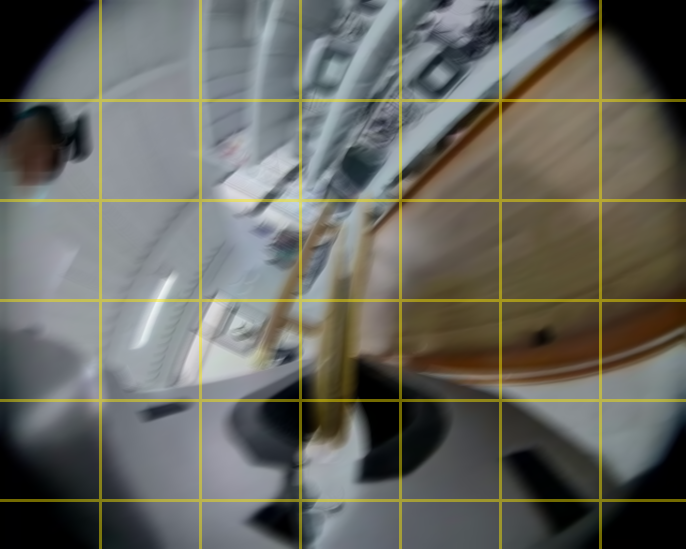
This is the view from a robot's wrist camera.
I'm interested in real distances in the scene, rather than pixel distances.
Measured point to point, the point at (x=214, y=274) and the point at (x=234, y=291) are 2.9 feet apart.
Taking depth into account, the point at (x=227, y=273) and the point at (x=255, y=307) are 4.0 feet apart.
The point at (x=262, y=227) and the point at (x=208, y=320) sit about 9.1 feet from each other.
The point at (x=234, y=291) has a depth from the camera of 10.4 feet.
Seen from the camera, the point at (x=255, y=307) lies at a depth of 10.7 feet.
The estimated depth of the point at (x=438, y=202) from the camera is 0.6 feet.
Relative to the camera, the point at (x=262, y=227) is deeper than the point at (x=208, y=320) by 3.0 feet.
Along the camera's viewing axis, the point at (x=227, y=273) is 11.5 feet out.
